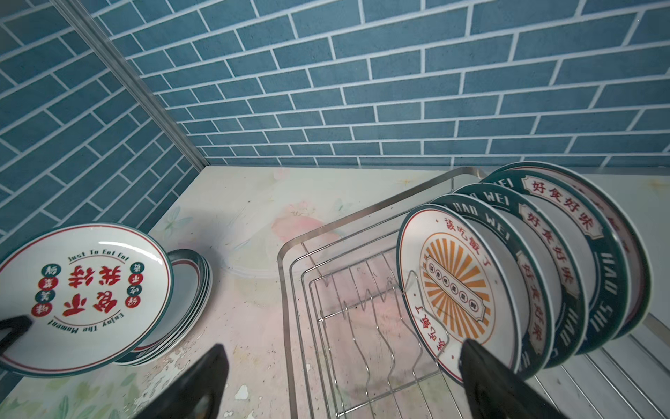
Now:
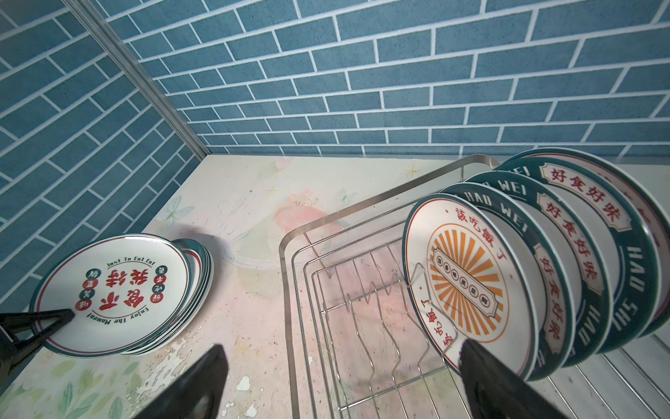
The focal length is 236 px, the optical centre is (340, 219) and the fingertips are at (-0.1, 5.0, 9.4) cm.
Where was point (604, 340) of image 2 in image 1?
[582, 341]
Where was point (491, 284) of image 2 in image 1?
[478, 289]
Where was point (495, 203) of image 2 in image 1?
[481, 213]
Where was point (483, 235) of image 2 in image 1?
[470, 243]
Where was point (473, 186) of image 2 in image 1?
[460, 197]
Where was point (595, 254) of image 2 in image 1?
[570, 260]
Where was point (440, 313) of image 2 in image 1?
[433, 319]
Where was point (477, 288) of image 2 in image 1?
[466, 294]
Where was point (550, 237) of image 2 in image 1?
[530, 245]
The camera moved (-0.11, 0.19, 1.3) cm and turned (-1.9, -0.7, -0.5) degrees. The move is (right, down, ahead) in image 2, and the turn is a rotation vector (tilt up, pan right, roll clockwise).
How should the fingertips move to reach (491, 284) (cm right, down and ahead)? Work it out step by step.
Same point in image 1: (478, 289)
Lens distortion: small, but non-square pixels can throw off triangulation
Depth ≈ 20.7 cm
Right of the camera ≈ 13.2 cm
Down from the camera ≈ 5.3 cm
Offset = (right, down, depth) − fingertips = (13.2, 5.3, 20.7) − (-0.1, 5.0, 9.4) = (13.3, 0.3, 11.3) cm
Between the fingers? no
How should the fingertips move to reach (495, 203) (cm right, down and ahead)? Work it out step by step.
Same point in image 1: (481, 213)
Lens distortion: small
Without the rotation = (481, 213) rotated by (1.9, 0.7, 0.5) degrees = (485, 206)
Shift in x = 485 − 495 = -10 px
Pixels from centre = 485 − 340 = 145 px
Depth = (focal length × move right − pixels from centre × move ahead) ÷ shift = (236 × (-0.11) − 145 × 1.3) ÷ (-10) = (-25.96 − 188.5) ÷ (-10) = -214.46 ÷ (-10) = 21.4 cm
Right of the camera = (x − centre x) × depth ÷ focal length = (495 − 340) × 21.4 ÷ 236 = 14.1 cm
Down from the camera = (y − centre y) × depth ÷ focal length = (203 − 219) × 21.4 ÷ 236 = -1.5 cm
Offset = (right, down, depth) − fingertips = (14.1, -1.5, 21.4) − (-0.1, 5.0, 9.4) = (14.2, -6.5, 12.0) cm
Between the fingers? no
